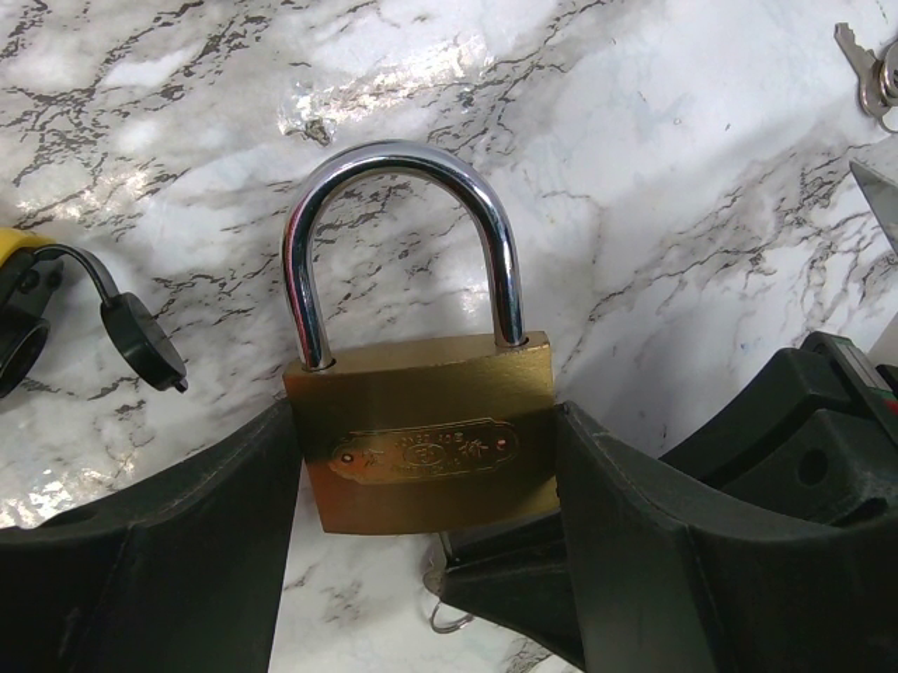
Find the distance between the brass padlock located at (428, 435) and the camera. From where the picture was taken, the brass padlock located at (428, 435) is about 13.7 cm away.
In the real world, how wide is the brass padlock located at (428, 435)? The breadth of the brass padlock located at (428, 435) is about 5.3 cm.
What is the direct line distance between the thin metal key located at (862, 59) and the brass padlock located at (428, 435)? The thin metal key located at (862, 59) and the brass padlock located at (428, 435) sit about 20.3 cm from each other.
